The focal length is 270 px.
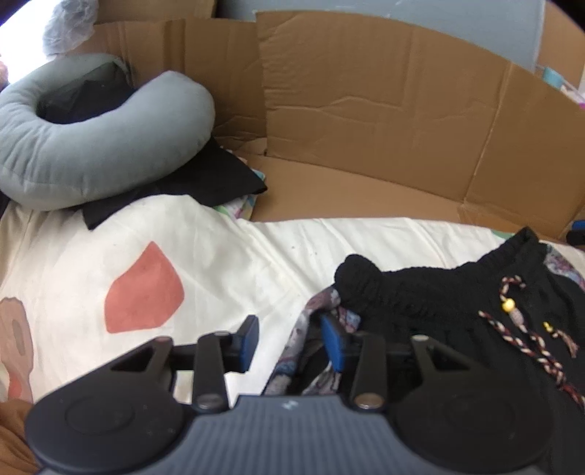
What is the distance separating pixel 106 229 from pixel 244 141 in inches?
7.64

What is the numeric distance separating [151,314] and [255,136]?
229 mm

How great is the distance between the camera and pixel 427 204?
318mm

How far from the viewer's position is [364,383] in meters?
0.065

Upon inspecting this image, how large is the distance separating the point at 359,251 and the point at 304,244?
0.166 ft

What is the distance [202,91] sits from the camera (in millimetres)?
233

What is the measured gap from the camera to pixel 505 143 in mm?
230

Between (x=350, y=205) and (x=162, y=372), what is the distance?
295 mm

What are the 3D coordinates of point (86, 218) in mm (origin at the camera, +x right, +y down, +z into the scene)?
(-171, -31, 181)

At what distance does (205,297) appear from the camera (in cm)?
19.4

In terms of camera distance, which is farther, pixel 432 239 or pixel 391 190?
pixel 391 190

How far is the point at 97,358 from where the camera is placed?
0.495ft

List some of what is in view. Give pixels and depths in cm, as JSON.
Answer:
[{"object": "grey cushion", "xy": [91, 135], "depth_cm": 15.8}, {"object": "cream sheet", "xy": [227, 256], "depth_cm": 21.5}, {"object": "black garment", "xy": [439, 303], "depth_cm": 18.0}]

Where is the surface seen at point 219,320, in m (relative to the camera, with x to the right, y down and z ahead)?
(-0.053, 0.048, 0.194)

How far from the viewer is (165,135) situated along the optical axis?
0.200 meters

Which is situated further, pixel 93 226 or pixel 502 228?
pixel 502 228

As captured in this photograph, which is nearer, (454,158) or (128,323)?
(128,323)

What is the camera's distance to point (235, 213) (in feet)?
0.847
